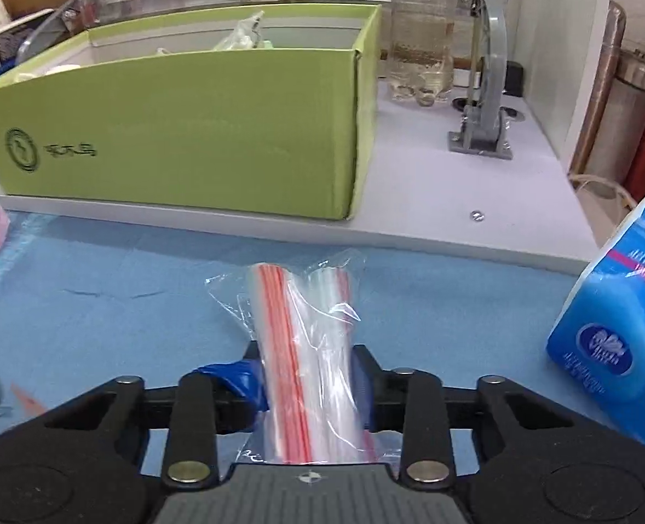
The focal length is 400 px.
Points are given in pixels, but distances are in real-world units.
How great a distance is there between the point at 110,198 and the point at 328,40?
199 millimetres

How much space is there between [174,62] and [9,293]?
0.173 metres

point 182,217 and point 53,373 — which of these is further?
point 182,217

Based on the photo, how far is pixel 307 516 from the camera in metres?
0.048

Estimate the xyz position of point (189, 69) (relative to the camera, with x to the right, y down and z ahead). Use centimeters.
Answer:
(-6.1, -8.8, 16.6)

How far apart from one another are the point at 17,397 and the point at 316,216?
18.2 cm

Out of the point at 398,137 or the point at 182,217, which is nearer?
the point at 182,217

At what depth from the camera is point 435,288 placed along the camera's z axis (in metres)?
0.194

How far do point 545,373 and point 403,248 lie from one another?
0.097 m

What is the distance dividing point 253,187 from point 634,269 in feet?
0.597

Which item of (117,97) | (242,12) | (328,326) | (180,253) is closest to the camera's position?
(328,326)

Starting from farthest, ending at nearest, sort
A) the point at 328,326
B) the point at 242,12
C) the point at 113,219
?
the point at 242,12 → the point at 113,219 → the point at 328,326

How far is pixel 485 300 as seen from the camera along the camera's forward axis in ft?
0.616

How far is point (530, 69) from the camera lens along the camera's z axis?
33.2cm

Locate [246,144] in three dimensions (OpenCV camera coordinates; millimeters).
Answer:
(-37, -57, 189)

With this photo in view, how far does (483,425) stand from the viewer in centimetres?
7.4

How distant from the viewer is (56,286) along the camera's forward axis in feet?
0.666

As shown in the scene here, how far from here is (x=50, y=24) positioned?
0.291 meters

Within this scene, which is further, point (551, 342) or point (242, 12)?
point (242, 12)

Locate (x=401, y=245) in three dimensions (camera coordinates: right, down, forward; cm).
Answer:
(4.1, -0.9, 21.1)

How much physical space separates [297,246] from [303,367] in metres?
0.096

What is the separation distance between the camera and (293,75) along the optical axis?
0.525 ft

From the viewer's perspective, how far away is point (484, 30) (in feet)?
0.747
